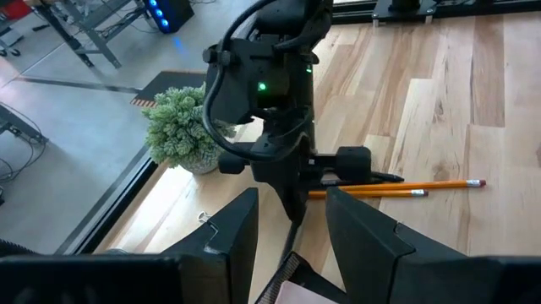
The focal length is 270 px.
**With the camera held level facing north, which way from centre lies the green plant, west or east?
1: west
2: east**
1

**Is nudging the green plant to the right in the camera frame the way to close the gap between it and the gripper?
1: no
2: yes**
2

